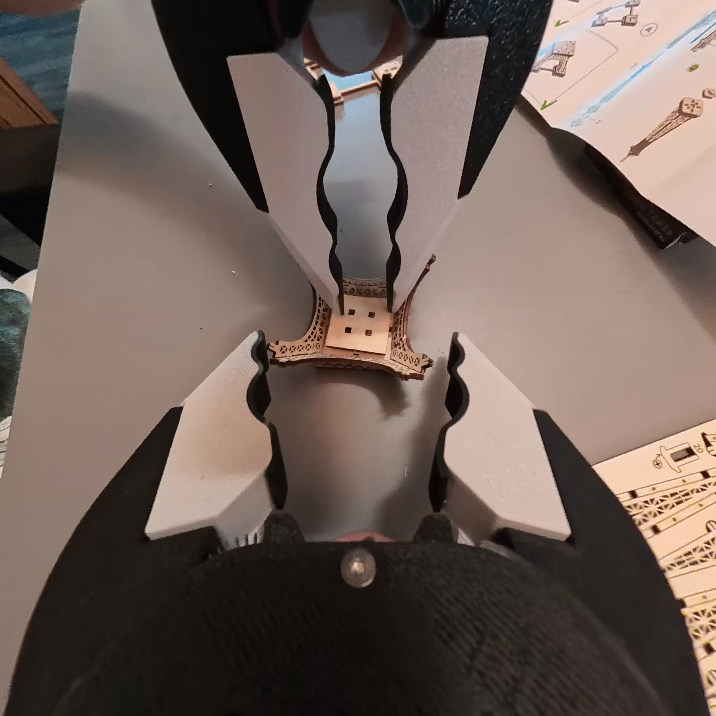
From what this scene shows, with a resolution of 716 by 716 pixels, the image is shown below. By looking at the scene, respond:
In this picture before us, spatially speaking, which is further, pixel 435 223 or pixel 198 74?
pixel 435 223

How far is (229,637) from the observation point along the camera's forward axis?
1.67 inches

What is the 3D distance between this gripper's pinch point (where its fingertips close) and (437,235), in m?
0.057

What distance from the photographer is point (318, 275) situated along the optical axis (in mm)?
130

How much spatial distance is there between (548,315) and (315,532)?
0.546 ft

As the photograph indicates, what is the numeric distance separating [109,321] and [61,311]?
0.117 ft

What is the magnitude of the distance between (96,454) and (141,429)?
2.5cm

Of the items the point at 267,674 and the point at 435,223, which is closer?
the point at 267,674

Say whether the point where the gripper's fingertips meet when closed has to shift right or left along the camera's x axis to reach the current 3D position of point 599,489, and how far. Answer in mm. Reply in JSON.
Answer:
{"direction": "right", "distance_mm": 53}

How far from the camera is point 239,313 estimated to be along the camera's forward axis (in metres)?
0.183

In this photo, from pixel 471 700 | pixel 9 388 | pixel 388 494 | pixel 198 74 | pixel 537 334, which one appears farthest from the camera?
pixel 9 388

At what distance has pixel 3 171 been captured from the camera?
0.960 feet

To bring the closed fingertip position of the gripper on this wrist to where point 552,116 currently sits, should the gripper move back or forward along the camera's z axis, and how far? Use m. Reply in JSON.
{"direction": "forward", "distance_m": 0.061}

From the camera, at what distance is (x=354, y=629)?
0.043 m

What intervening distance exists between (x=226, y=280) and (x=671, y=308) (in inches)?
10.17

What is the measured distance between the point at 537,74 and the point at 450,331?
0.219m

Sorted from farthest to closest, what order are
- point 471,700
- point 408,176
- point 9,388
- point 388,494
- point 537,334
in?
1. point 9,388
2. point 537,334
3. point 388,494
4. point 408,176
5. point 471,700

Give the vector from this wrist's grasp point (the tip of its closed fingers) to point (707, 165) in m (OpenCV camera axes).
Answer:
(0.185, -0.088, 0.006)

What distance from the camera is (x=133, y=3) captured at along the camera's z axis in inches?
13.37

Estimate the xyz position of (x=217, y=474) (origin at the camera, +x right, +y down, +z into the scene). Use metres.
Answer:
(-0.032, 0.027, 0.068)

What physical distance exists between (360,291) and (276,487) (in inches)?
4.73

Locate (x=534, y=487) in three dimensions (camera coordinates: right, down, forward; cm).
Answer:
(3.9, 2.9, 6.6)

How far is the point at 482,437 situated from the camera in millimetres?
78

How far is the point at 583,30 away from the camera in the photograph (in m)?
0.215

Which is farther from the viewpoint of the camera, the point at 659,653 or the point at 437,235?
the point at 437,235

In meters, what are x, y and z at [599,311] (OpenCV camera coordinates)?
(0.134, -0.026, 0.167)

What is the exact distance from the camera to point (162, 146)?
0.805 feet
